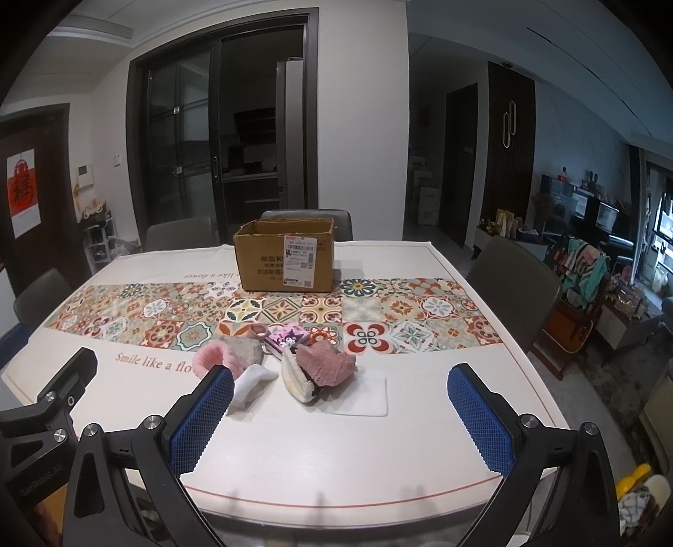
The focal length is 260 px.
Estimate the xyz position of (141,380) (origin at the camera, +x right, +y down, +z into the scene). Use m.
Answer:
(-0.370, 0.168, 0.355)

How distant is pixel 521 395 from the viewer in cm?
33.5

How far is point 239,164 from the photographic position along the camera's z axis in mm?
3405

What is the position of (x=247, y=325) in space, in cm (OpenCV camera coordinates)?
(-19.4, 7.4, 51.4)

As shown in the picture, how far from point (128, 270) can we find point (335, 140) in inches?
53.07

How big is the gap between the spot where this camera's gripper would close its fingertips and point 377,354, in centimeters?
33.2

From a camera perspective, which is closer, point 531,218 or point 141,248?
point 141,248

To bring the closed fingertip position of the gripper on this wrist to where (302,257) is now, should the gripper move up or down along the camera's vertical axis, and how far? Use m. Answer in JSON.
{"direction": "up", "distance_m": 0.110}

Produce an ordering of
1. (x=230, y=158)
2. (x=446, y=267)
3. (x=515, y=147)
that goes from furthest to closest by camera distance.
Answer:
(x=230, y=158) > (x=515, y=147) > (x=446, y=267)

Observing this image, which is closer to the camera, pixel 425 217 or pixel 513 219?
pixel 513 219

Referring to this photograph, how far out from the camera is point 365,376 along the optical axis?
401 millimetres

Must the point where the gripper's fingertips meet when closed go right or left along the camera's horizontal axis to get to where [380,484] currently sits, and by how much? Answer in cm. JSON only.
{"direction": "right", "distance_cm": 4.7}

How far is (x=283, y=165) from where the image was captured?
1725 millimetres

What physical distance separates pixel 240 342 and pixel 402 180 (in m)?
1.51

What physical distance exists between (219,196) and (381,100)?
4.246 ft

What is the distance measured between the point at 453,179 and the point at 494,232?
120.6 cm

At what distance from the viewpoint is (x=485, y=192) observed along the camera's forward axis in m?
2.27

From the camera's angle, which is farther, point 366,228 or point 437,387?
point 366,228

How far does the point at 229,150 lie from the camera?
3.26m

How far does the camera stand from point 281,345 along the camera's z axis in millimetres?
427

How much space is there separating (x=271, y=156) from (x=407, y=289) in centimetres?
355.2

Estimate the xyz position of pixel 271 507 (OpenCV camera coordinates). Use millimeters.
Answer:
(-79, 251, 214)

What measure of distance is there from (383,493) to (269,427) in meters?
0.18

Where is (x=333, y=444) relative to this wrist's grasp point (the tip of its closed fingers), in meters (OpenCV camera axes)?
(-0.010, 0.165, 0.167)

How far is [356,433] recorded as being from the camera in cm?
31.2

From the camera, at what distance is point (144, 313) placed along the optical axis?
0.54 metres

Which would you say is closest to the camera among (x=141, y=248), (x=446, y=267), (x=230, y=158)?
(x=446, y=267)
